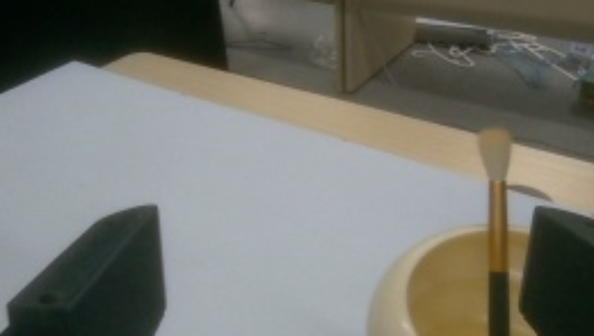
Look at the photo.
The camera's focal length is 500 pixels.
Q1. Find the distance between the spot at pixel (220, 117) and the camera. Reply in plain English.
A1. Its depth is about 48.6 centimeters.

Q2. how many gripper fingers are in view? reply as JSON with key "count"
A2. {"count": 2}

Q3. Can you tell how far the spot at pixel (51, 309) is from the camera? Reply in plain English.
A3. 6.1 centimeters.

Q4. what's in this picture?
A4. A brush stands in a cream-coloured round pot on a white-covered table, with two dark gripper fingers in front and cables on the floor behind.

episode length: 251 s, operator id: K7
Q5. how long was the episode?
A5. 251 s

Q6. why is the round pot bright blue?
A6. It isn't blue, it's cream.

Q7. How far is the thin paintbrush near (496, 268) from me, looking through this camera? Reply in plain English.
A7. I'd estimate 19.0 centimeters.

